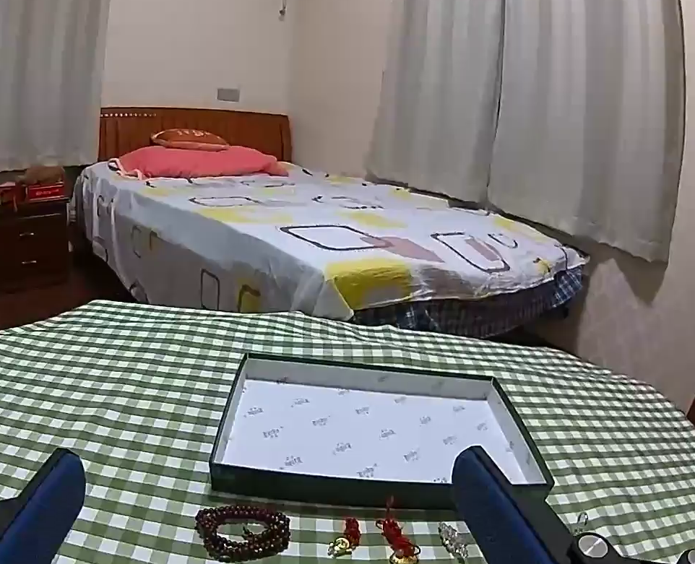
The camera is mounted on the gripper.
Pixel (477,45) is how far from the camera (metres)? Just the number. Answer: 1.893
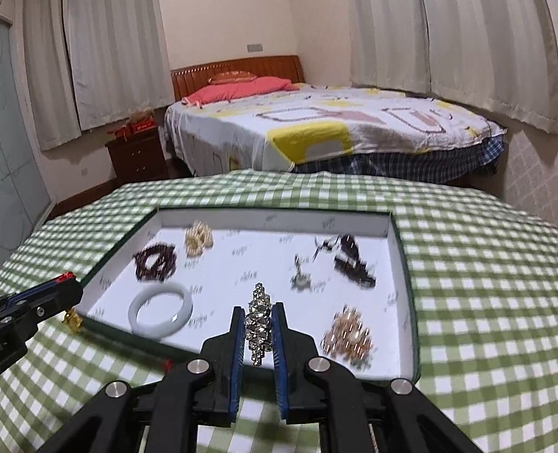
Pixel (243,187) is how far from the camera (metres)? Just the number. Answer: 0.494
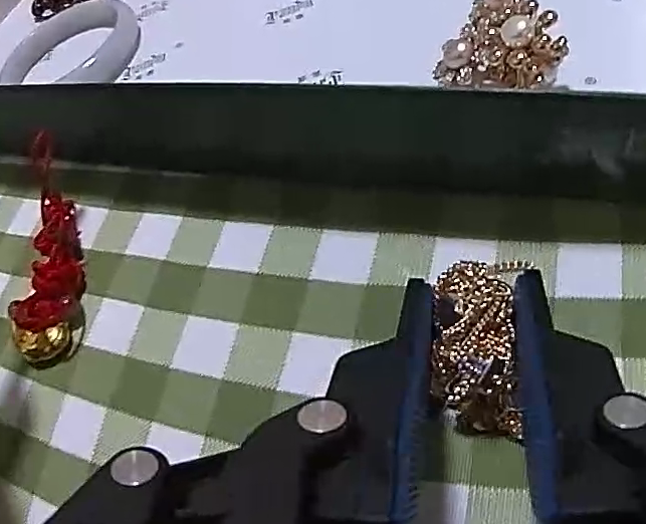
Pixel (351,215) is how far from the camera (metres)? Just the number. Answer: 0.156
